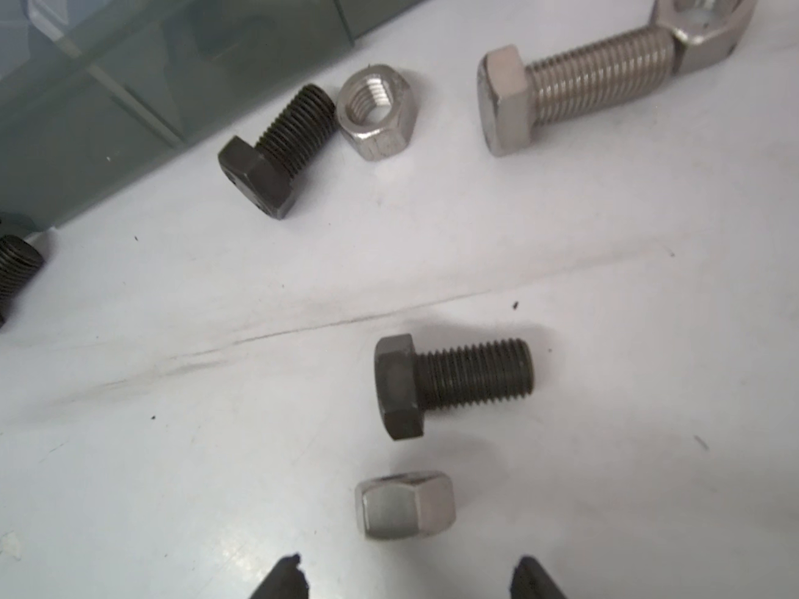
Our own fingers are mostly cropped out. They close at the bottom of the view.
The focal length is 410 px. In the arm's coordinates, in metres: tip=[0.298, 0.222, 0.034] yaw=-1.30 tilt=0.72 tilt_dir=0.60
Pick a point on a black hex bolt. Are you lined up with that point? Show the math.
Black hex bolt: at (441, 380)
Going straight down, the gripper lands at: (419, 552)
Offset right in the picture ≈ 0.010 m
Offset up in the picture ≈ 0.043 m
Picture right, in the arm's axes = (cos(yaw), sin(yaw)) = (cos(-1.30), sin(-1.30)) = (0.267, -0.964)
Picture up, in the arm's axes = (-sin(yaw), cos(yaw)) = (0.964, 0.267)
Move = offset right * picture right + offset up * picture up = 0.010 * (0.267, -0.964) + 0.043 * (0.964, 0.267) = (0.044, 0.002) m
Goal = tip + move = (0.298, 0.222) + (0.044, 0.002) = (0.342, 0.224) m
Distance to move = sqrt(0.044^2 + 0.002^2) = 0.044 m
Lined up (within 0.02 m)? 0.044 >= 0.02, so no
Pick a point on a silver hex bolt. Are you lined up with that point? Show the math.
Silver hex bolt: at (574, 89)
Going straight down, the gripper lands at: (419, 552)
Offset right in the picture ≈ 0.048 m
Offset up in the picture ≈ 0.116 m
Picture right, in the arm's axes = (cos(yaw), sin(yaw)) = (cos(-1.30), sin(-1.30)) = (0.267, -0.964)
Picture up, in the arm's axes = (-sin(yaw), cos(yaw)) = (0.964, 0.267)
Move = offset right * picture right + offset up * picture up = 0.048 * (0.267, -0.964) + 0.116 * (0.964, 0.267) = (0.125, -0.015) m
Goal = tip + move = (0.298, 0.222) + (0.125, -0.015) = (0.423, 0.207) m
Distance to move = sqrt(0.125^2 + (-0.015)^2) = 0.126 m
Lined up (within 0.02 m)? 0.126 >= 0.02, so no
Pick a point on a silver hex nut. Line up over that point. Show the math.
Silver hex nut: at (376, 121)
Going straight down, the gripper lands at: (419, 552)
Offset right in the picture ≈ -0.013 m
Offset up in the picture ≈ 0.130 m
Picture right, in the arm's axes = (cos(yaw), sin(yaw)) = (cos(-1.30), sin(-1.30)) = (0.267, -0.964)
Picture up, in the arm's axes = (-sin(yaw), cos(yaw)) = (0.964, 0.267)
Move = offset right * picture right + offset up * picture up = -0.013 * (0.267, -0.964) + 0.130 * (0.964, 0.267) = (0.122, 0.047) m
Goal = tip + move = (0.298, 0.222) + (0.122, 0.047) = (0.420, 0.269) m
Distance to move = sqrt(0.122^2 + 0.047^2) = 0.131 m
Lined up already (within 0.02 m)? 0.131 >= 0.02, so no
